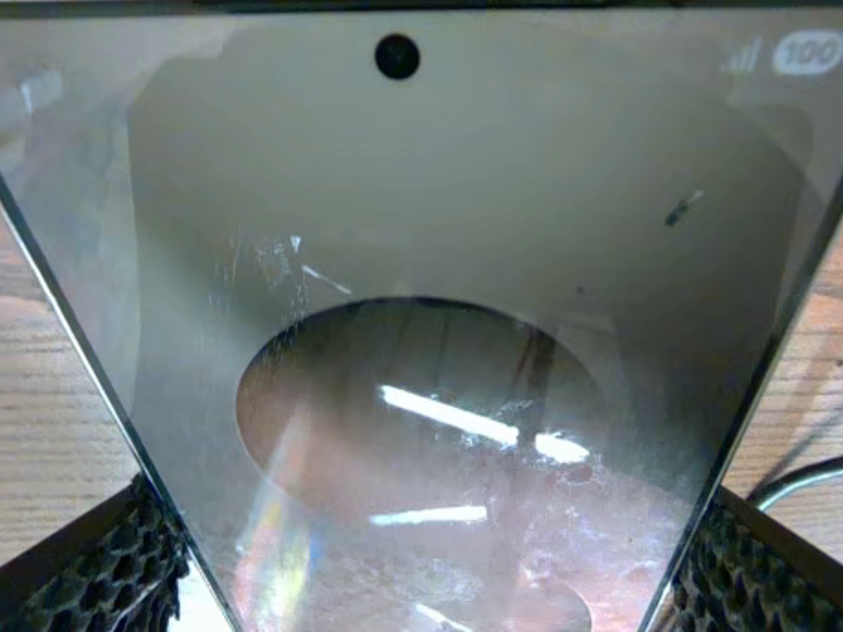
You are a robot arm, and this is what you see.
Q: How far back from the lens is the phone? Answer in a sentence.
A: The depth is 2.7 in.
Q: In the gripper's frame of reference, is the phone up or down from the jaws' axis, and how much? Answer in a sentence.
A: It's 2.0 in up.
